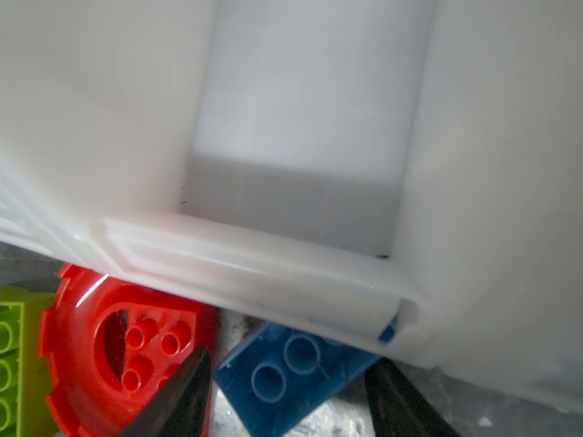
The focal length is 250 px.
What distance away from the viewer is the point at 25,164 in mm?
60

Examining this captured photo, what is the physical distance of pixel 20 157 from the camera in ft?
0.192

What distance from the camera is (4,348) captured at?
0.367 ft

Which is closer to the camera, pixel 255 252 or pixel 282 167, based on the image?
pixel 255 252

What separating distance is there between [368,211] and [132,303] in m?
0.107

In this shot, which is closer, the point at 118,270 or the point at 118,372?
the point at 118,270

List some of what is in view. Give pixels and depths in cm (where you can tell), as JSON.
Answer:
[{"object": "table", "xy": [3, 265], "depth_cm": 14.2}, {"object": "blue lego", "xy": [287, 386]}]

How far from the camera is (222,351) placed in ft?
0.380

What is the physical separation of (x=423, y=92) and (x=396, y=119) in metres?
0.014

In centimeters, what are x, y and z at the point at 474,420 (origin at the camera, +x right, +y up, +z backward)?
(7.2, -7.4, -9.7)

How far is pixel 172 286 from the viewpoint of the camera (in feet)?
0.275

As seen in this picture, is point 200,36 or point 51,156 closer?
point 51,156

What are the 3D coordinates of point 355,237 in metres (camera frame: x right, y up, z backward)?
(0.027, -0.008, -0.105)

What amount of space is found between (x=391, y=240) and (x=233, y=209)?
7.1cm

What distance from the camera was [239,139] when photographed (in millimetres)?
116

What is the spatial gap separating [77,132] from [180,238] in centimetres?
4.0

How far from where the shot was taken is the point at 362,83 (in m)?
0.107

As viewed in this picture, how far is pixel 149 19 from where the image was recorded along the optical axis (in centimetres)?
8.6
